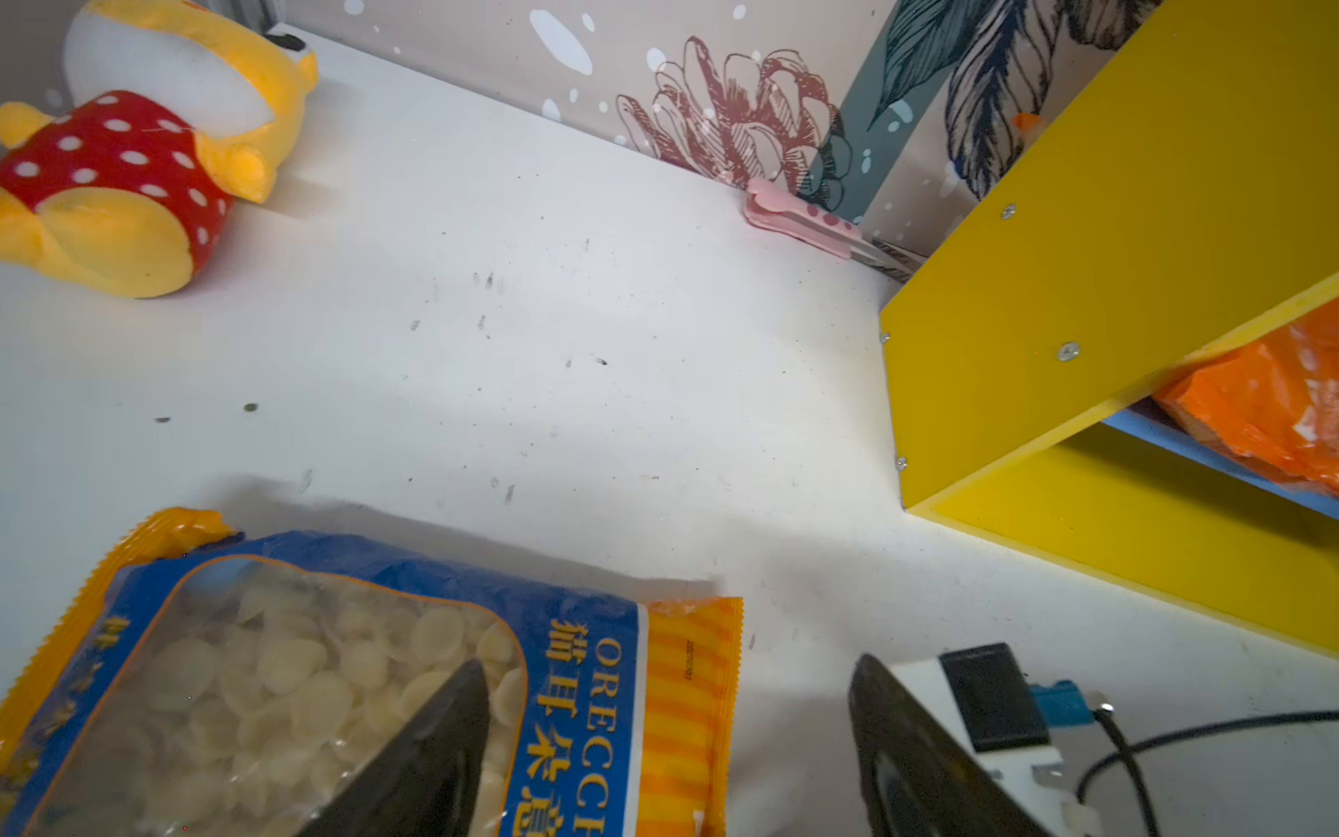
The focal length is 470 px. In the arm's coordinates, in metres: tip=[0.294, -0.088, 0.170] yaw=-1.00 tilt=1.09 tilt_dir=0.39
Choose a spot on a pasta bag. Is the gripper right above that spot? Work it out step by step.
Pasta bag: pixel (579, 651)
Going straight down, the gripper lands at: (572, 716)
Gap right in the image ≈ 0.001 m
Gap up in the image ≈ 0.022 m
Image right, in the arm's axes = (cos(yaw), sin(yaw)) = (cos(-1.00), sin(-1.00)) = (0.540, -0.841)
Image up, in the arm's axes = (-sin(yaw), cos(yaw)) = (0.841, 0.540)
Move = gap right · image right + gap up · image up = 0.001 · (0.540, -0.841) + 0.022 · (0.841, 0.540) = (0.019, 0.011) m
Target = tip + move = (0.294, -0.088) + (0.019, 0.011) = (0.313, -0.077) m
Distance to move = √(0.019² + 0.011²) = 0.022 m
Lined up (within 0.02 m)? 0.022 ≥ 0.02, so no
